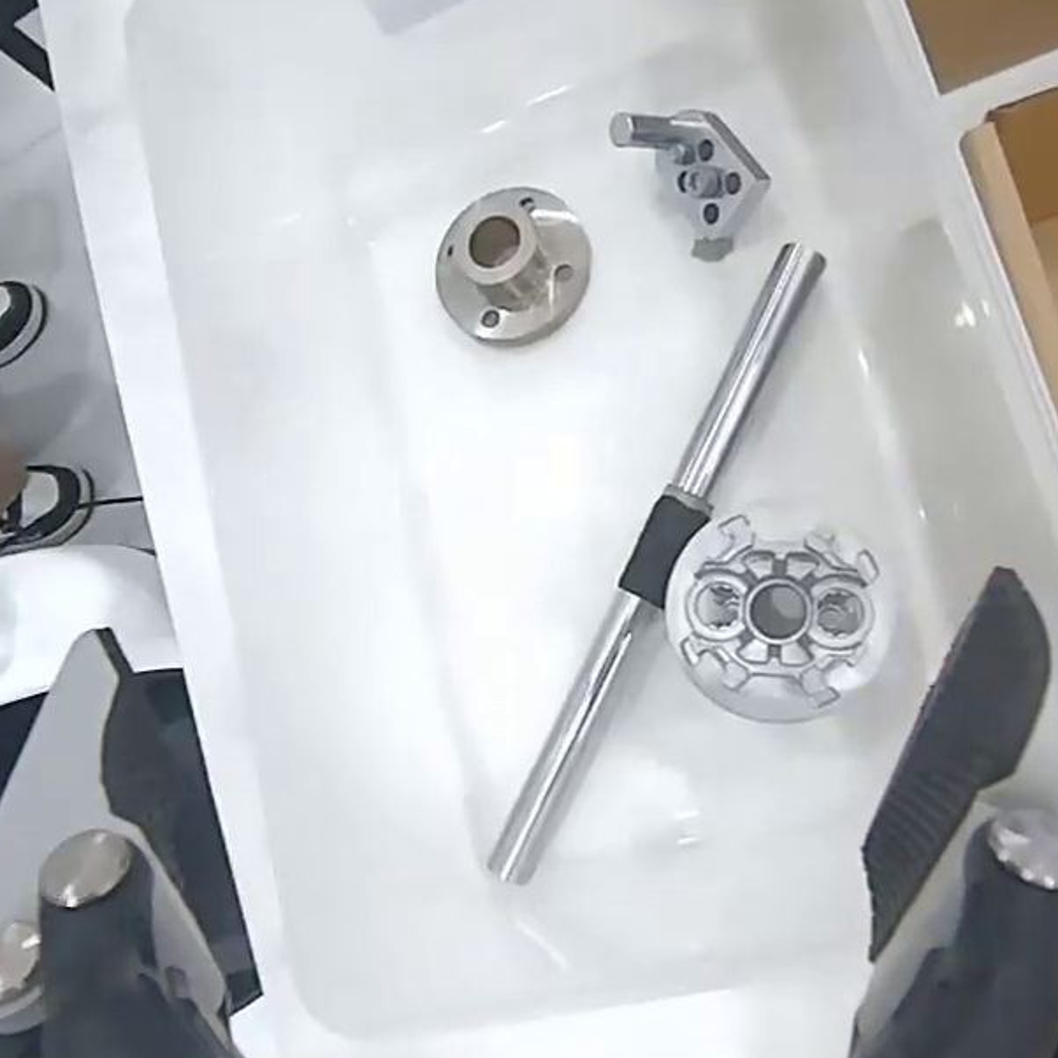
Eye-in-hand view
Input: width check, the flanged hub at <496, 269> vs 10 cm: is it wider
Answer yes or no.
Output: No.
Input: Which one is more distant from the lens: the toothed hub at <781, 614> or the flanged hub at <496, 269>?
Output: In this photo, of the toothed hub at <781, 614> and the flanged hub at <496, 269>, the more distant one is the flanged hub.
Input: Now find how far the toothed hub at <781, 614> is from the small bracket at <705, 180>. [centimetres]
Output: As the crow flies, the small bracket at <705, 180> to the toothed hub at <781, 614> is 14.9 cm.
